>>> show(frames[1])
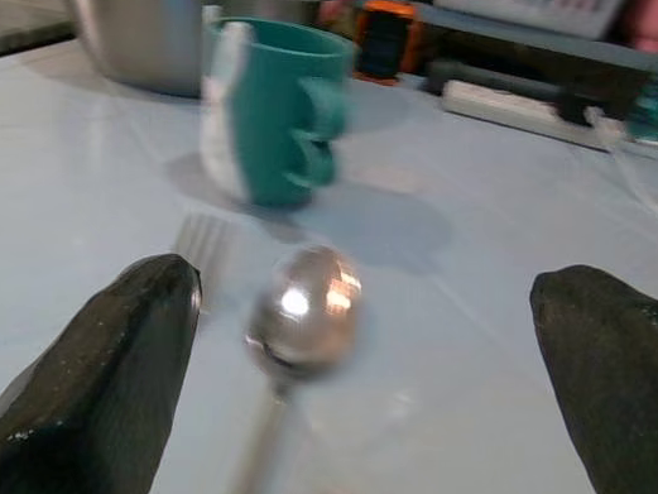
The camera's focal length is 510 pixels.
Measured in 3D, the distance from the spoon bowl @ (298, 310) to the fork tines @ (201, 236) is 9.3 centimeters.
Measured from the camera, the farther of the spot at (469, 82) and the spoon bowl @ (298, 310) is the spot at (469, 82).
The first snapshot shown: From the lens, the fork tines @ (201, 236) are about 26.9 centimeters away.
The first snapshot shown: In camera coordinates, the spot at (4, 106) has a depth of 37.9 centimeters.
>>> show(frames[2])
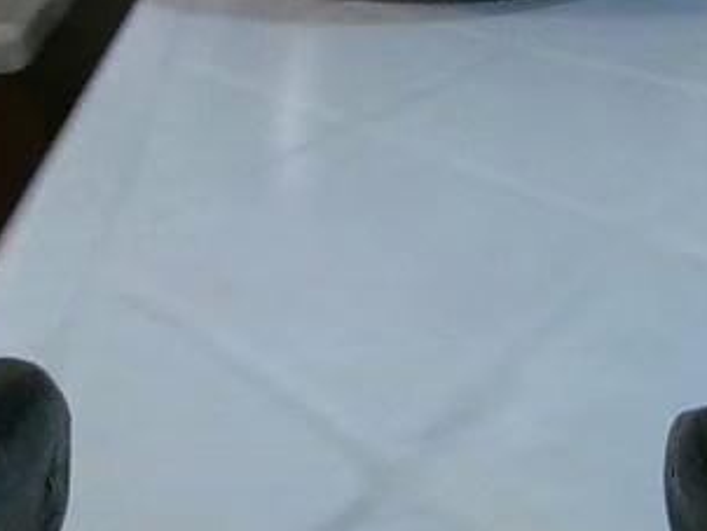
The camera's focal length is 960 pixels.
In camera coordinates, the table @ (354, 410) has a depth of 19.6 centimeters.
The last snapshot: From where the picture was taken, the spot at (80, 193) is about 28.4 centimeters away.
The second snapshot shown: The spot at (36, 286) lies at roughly 23.9 centimeters from the camera.
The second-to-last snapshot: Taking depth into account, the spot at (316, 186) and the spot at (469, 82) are 41.7 centimeters apart.
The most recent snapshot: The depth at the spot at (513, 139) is 31.1 centimeters.
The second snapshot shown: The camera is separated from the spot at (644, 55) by 37.7 centimeters.
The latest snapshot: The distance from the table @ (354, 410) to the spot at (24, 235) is 11.9 centimeters.
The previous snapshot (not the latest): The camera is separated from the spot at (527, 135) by 54.4 centimeters.
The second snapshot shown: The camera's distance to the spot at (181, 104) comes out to 34.4 centimeters.
